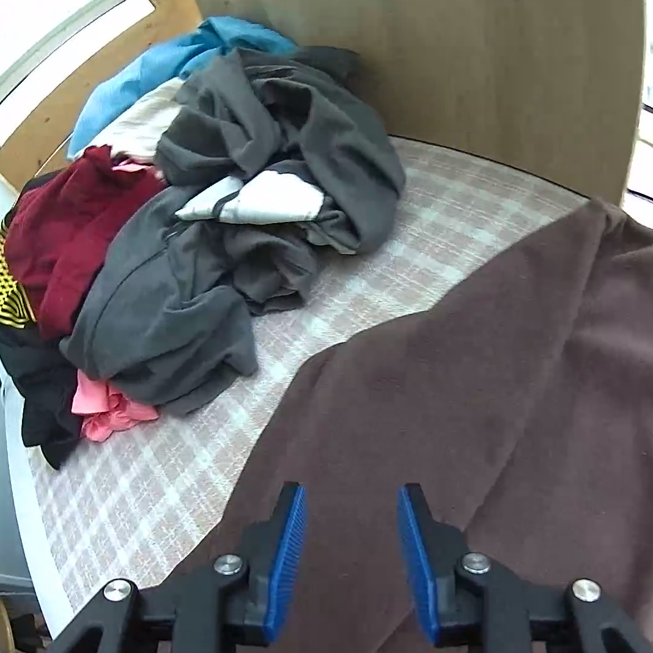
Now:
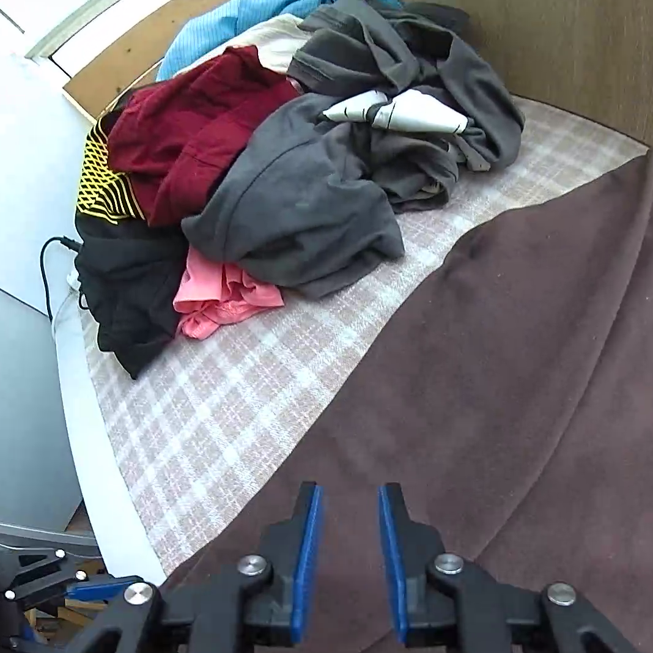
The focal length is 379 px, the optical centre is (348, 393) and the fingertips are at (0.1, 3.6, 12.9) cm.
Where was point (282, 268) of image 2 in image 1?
[144, 390]
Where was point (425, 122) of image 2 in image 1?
[273, 213]
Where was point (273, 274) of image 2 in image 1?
[137, 395]
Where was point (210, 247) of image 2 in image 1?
[85, 369]
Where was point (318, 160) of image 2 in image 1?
[161, 279]
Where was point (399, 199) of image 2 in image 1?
[256, 302]
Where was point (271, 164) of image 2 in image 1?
[117, 290]
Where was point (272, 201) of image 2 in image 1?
[120, 330]
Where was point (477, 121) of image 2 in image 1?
[336, 201]
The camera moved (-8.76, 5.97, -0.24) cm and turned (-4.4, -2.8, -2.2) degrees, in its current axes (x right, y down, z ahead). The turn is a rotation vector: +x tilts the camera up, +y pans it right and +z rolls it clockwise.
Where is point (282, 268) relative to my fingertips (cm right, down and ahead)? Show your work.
Same point in image 1: (144, 390)
Lens distortion: too large to triangulate
Depth ≈ 24.4 cm
Right of the camera ≈ -4.4 cm
Down from the camera ≈ -8.5 cm
Offset = (right, down, depth) − fingertips = (-4.4, -8.5, 24.4) − (0.1, 3.6, 12.9) = (-4.5, -12.1, 11.5) cm
Is that point where the fingertips would close? no
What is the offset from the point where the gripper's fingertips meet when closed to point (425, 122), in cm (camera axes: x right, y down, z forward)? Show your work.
Same point in image 1: (273, 213)
Lens distortion: too large to triangulate
Depth ≈ 21.2 cm
Right of the camera ≈ 5.5 cm
Down from the camera ≈ -19.1 cm
Offset = (right, down, depth) − fingertips = (5.5, -19.1, 21.2) − (0.1, 3.6, 12.9) = (5.4, -22.7, 8.3) cm
Is that point where the fingertips would close? no
